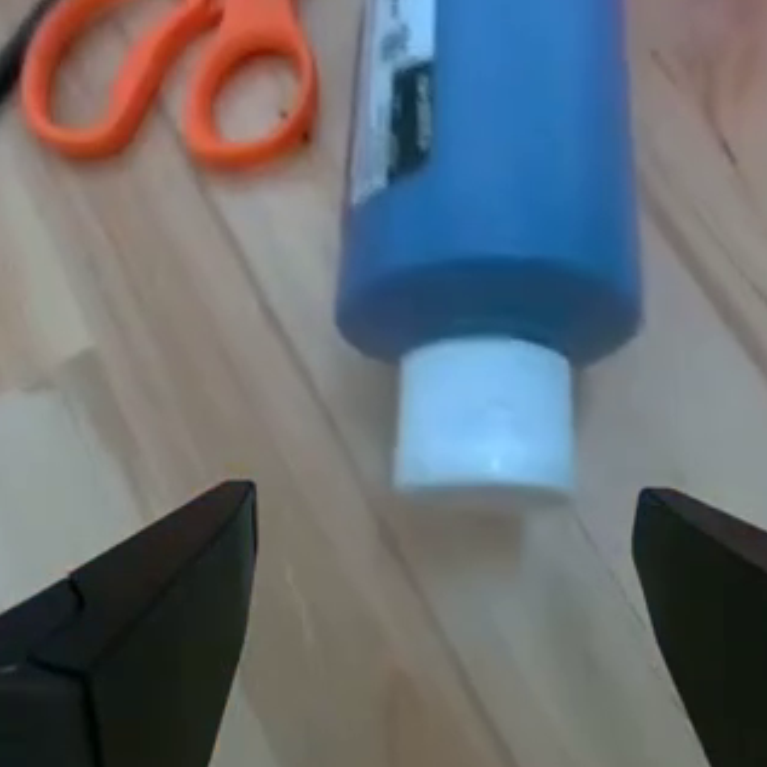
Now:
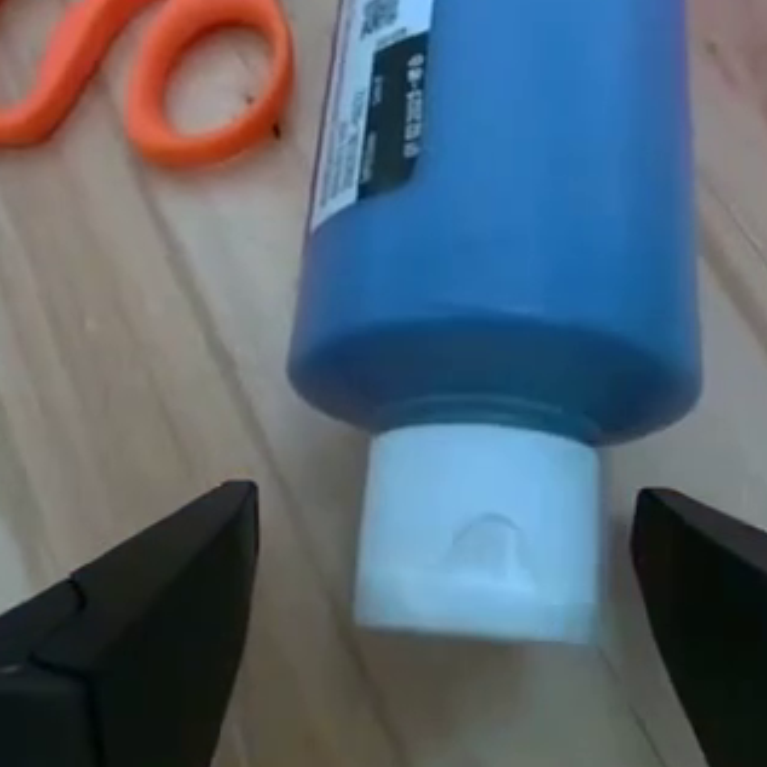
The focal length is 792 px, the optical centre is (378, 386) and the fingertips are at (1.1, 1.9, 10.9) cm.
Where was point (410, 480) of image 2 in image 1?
[432, 384]
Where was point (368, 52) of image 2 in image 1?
[387, 75]
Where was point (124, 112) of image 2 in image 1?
[181, 127]
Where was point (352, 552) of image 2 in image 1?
[390, 444]
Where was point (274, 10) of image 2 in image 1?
[300, 40]
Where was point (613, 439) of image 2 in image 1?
[584, 355]
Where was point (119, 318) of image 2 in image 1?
[188, 291]
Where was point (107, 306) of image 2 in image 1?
[178, 282]
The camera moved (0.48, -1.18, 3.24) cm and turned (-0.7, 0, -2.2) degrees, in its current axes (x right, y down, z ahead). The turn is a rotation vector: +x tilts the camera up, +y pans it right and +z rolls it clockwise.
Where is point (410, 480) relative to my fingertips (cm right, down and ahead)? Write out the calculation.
Match in image 1: (432, 384)
Lens distortion: small
Without the rotation = (432, 384) rotated by (0.7, 0, 2.2) degrees = (432, 376)
Shift in y = 376 - 480 = -104 px
Pixels from centre = 376 - 386 = -10 px
Depth = (focal length * move down - pixels from centre * move ahead) / shift = (792 * (-1.18) - (-10) * 3.24) / (-104) = (-934.56 - (-32.4)) / (-104) = -902.16 / (-104) = 8.7 cm
Right of the camera = (x - centre x) * depth / focal length = (410 - 378) * 8.7 / 792 = 0.4 cm
Down from the camera = (y - centre y) * depth / focal length = (480 - 386) * 8.7 / 792 = 1.0 cm
From the fingertips = (right, down, depth) - fingertips = (0.4, 1.0, 8.7) - (1.1, 1.9, 10.9) = (-0.7, -0.9, -2.2) cm
Between the fingers? maybe
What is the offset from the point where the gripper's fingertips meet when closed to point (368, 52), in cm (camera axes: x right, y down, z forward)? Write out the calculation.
Match in image 1: (387, 75)
Lens distortion: small
Without the rotation = (387, 75) rotated by (0.7, 0, 2.2) degrees = (399, 64)
Shift in x = 399 - 368 = 31 px
Pixels from centre = 399 - 378 = 21 px
Depth = (focal length * move right - pixels from centre * move ahead) / shift = (792 * 0.48 - 21 * 3.24) / 31 = (380.16 - 68.04) / 31 = 312.12 / 31 = 10.1 cm
Right of the camera = (x - centre x) * depth / focal length = (368 - 378) * 10.1 / 792 = -0.1 cm
Down from the camera = (y - centre y) * depth / focal length = (52 - 386) * 10.1 / 792 = -4.3 cm
From the fingertips = (right, down, depth) - fingertips = (-0.1, -4.3, 10.1) - (1.1, 1.9, 10.9) = (-1.2, -6.2, -0.8) cm
Between the fingers? no
